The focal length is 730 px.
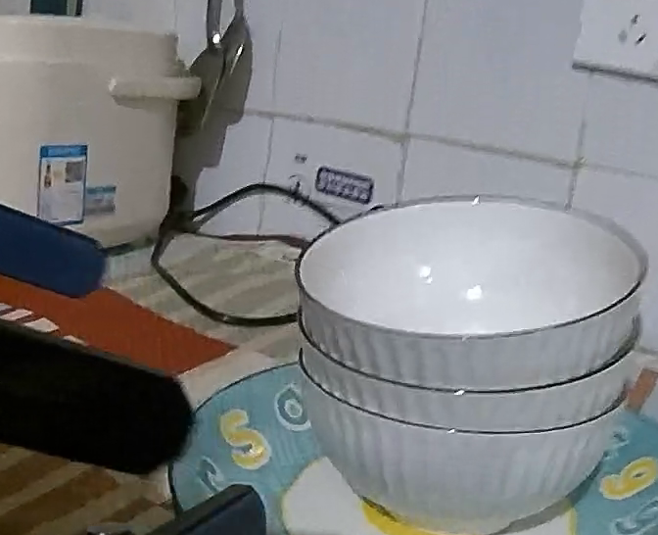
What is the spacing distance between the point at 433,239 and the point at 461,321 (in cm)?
3.6

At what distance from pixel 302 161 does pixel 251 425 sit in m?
0.417

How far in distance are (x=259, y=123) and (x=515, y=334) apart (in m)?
0.551

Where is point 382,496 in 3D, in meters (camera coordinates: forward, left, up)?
(0.235, -0.016, -0.076)

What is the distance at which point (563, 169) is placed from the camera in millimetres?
542

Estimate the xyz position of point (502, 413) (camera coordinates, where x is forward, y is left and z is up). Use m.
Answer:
(0.201, -0.049, -0.042)

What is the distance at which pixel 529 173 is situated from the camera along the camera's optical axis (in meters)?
0.560

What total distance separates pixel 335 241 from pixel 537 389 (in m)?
0.105

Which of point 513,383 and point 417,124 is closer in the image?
point 513,383

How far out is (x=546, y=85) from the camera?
0.538 m

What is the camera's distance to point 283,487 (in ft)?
0.929

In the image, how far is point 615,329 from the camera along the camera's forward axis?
0.205 m

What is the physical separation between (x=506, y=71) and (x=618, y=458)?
36.4cm

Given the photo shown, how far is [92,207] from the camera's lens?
60.5cm

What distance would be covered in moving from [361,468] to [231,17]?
1.887ft

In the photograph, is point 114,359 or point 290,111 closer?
point 114,359

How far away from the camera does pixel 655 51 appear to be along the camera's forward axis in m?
0.478

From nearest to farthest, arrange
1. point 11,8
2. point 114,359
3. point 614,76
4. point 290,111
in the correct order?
point 114,359 → point 614,76 → point 290,111 → point 11,8

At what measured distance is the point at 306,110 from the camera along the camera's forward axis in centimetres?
67.3

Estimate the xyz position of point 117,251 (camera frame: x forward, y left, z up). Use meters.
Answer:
(0.656, 0.197, 0.017)

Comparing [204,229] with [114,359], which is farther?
[204,229]

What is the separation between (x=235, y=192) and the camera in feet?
2.417

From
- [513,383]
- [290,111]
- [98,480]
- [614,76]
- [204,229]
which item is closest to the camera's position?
[513,383]
